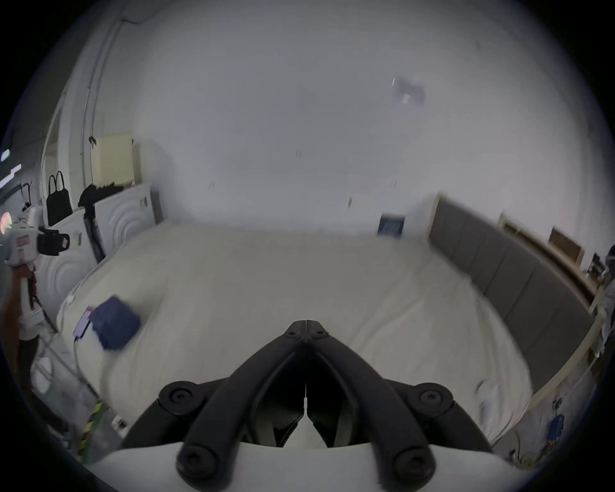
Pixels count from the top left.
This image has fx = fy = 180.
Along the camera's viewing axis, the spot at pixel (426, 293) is 60 centimeters out.
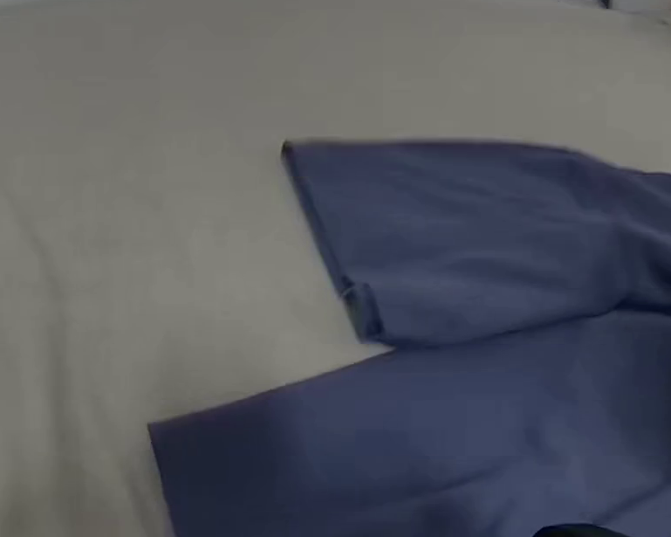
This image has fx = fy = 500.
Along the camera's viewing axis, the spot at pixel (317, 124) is 34 centimeters out.
